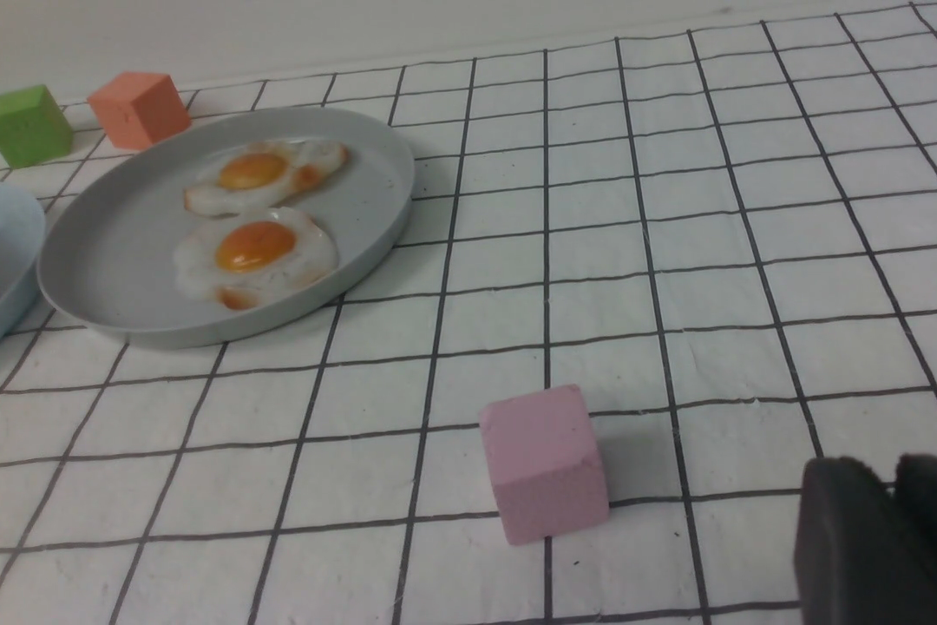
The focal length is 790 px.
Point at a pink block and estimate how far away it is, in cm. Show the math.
Pixel: (544, 460)
Opposite edges: (526, 395), (562, 533)
Apparent span = √((562 - 526)² + (533 - 395)²) = 143 px
Actual span ≈ 4.7 cm
Distance = focal length · actual span / apparent span = 790 · 4.7 / 143 = 26.0 cm
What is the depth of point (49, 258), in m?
0.39
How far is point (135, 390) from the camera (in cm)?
33.8
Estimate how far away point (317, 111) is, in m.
0.46
